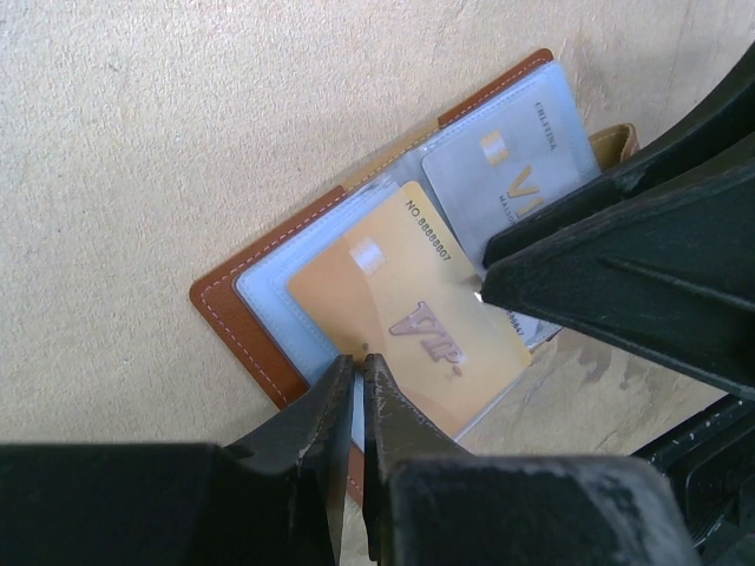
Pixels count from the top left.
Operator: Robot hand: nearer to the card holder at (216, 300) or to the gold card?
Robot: the gold card
